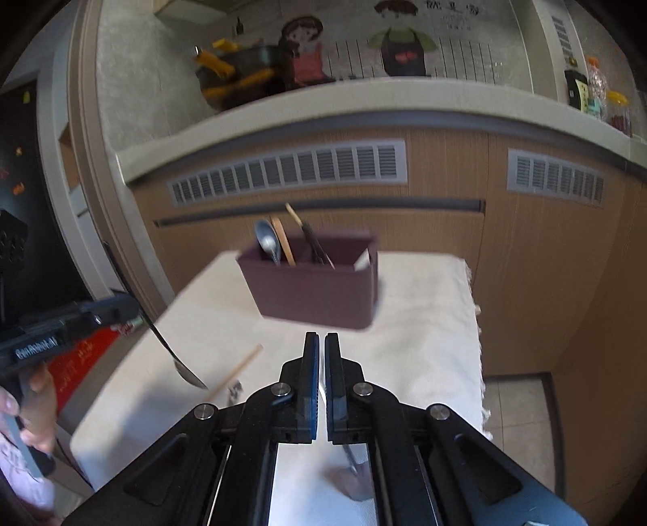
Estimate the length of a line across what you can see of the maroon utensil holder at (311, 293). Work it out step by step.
True span ≈ 11.6 cm
Edges: (307, 242), (307, 322)
Apparent span = 322 − 242 = 80 px
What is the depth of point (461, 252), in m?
0.436
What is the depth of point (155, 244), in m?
0.704
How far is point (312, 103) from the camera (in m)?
0.343
